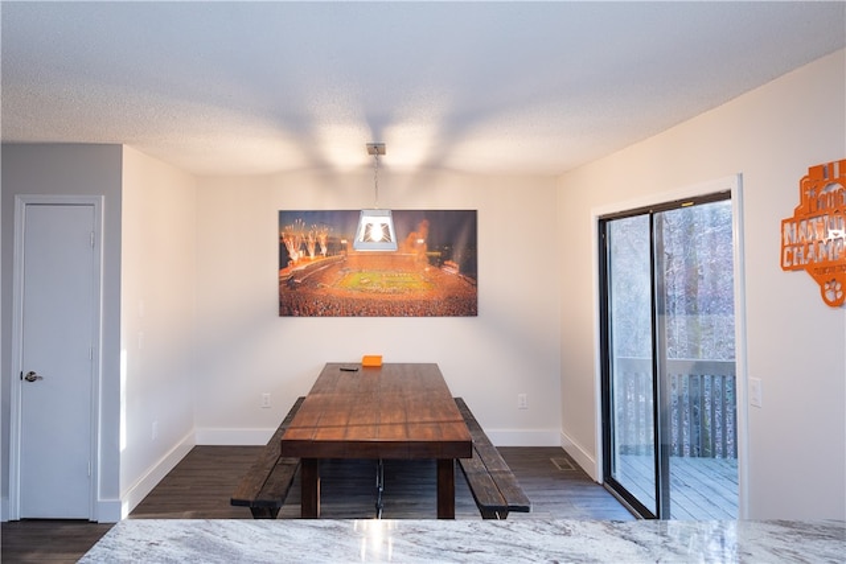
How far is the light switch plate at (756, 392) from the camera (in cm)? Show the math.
Edges: (755, 377), (755, 407)
True size ≈ 13.4 cm
Size in pixels = 407 - 377 = 30 px
Focal length ≈ 480 px
Depth = focal length * true size / size in pixels = 480 * 13.4 / 30 = 214.4 cm
